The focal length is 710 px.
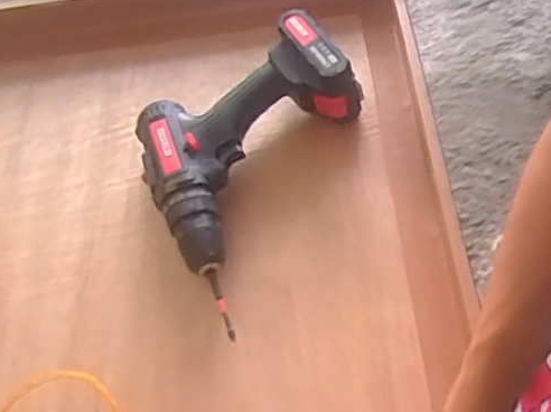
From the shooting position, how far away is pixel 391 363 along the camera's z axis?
568 millimetres

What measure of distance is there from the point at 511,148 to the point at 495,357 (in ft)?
4.07

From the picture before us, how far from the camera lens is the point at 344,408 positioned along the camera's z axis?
0.56 m

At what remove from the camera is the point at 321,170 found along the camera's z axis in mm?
669

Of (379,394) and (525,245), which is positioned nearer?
(525,245)

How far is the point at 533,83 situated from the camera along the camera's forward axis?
65.50 inches

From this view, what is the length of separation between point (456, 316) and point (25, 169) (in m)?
0.45

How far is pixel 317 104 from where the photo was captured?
65.7 centimetres

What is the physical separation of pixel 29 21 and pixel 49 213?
242mm

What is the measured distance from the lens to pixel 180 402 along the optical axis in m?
0.59

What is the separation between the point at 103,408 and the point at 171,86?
0.34 metres

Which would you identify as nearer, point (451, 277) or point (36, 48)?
point (451, 277)

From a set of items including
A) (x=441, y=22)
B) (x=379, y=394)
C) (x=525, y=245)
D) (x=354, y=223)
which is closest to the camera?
(x=525, y=245)

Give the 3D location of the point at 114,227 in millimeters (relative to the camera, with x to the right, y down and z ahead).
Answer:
(-150, 19, 691)

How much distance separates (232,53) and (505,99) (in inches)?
41.78

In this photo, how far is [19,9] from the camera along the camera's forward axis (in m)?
0.80

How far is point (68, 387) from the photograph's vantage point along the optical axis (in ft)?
1.94

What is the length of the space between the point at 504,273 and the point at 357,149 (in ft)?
0.97

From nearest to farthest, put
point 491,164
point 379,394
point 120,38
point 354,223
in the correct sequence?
point 379,394, point 354,223, point 120,38, point 491,164

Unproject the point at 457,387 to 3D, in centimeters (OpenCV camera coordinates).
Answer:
(10.7, 10.6, 41.9)

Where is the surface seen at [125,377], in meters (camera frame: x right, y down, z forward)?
(-0.120, 0.139, 0.607)

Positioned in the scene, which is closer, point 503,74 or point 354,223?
point 354,223

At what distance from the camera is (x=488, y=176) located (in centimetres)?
152.3
